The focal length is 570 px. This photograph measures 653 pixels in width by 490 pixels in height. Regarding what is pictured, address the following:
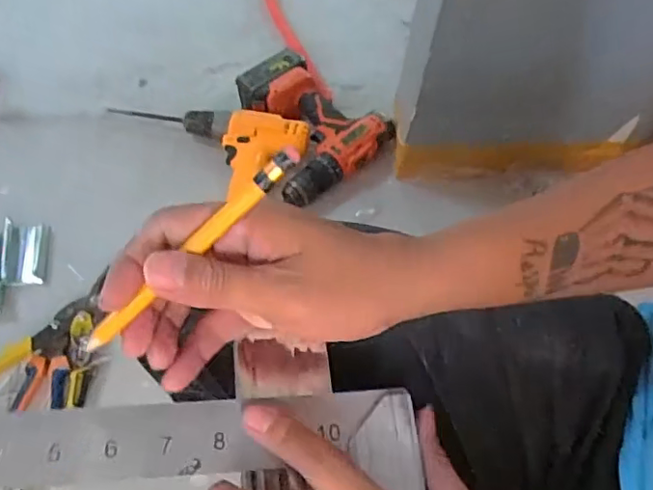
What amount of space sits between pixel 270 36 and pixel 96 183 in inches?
17.07

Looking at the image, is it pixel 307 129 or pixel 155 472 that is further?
pixel 307 129

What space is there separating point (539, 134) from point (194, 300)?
0.62 metres

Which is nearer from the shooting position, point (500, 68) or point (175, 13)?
point (500, 68)

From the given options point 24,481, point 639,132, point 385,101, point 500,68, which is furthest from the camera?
point 385,101

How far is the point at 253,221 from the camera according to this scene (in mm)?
257

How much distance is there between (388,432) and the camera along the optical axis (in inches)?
11.39

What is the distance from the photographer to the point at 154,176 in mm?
885

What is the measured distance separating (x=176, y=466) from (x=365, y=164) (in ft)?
1.89

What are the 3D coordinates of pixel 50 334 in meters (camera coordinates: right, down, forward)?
(-0.327, 0.106, 0.667)

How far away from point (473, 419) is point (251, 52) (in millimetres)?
907

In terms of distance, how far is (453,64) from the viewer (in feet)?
2.04

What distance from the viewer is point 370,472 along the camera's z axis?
278 millimetres

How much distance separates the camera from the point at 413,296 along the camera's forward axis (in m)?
0.28

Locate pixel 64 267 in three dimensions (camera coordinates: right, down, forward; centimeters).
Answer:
(-33.9, 2.9, 72.5)

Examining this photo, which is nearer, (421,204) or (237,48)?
(421,204)

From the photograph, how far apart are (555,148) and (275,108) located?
1.287 feet

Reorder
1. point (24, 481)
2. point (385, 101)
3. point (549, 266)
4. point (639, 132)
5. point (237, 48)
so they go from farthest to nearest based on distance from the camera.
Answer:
point (237, 48) → point (385, 101) → point (639, 132) → point (549, 266) → point (24, 481)

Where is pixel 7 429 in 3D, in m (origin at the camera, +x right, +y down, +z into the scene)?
(-0.152, 0.088, 0.267)

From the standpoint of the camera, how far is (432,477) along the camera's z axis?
27.7 centimetres

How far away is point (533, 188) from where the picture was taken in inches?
31.81

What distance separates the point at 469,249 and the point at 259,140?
0.54 m

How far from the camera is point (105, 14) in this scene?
3.331 feet
